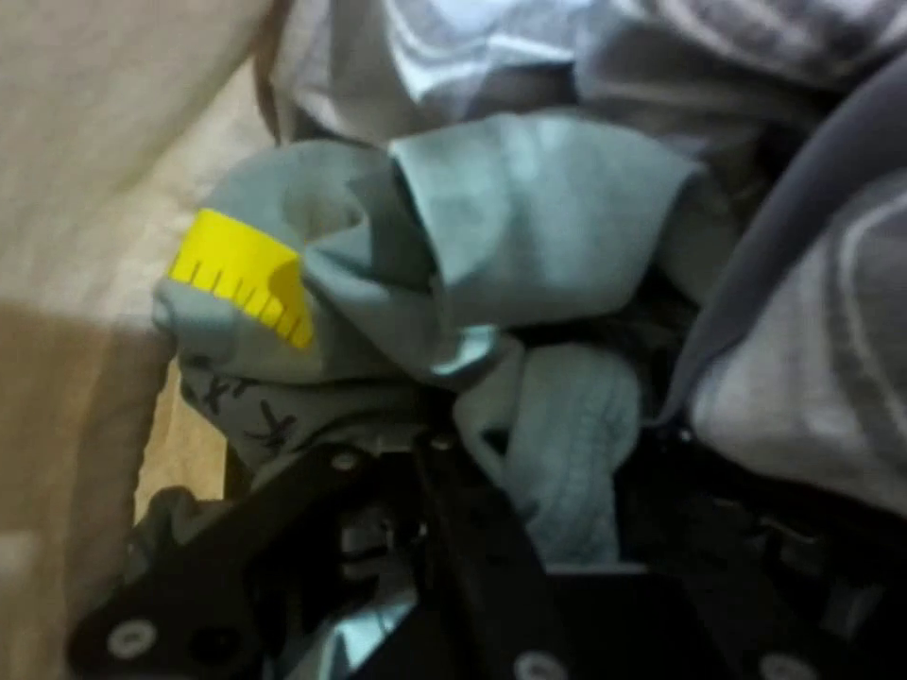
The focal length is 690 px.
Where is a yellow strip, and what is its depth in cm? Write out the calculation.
Location: (241, 274)
Opposite edges: (184, 238), (306, 304)
Apparent span = sqrt((306 - 184)**2 + (304 - 238)**2) = 139 px
Physical span ~ 3.1 cm
Distance from the camera = focal length * physical span / apparent span = 690 * 3.1 / 139 = 15.4 cm
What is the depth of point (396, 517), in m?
0.120
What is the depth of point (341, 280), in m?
0.132
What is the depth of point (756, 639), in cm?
7.2
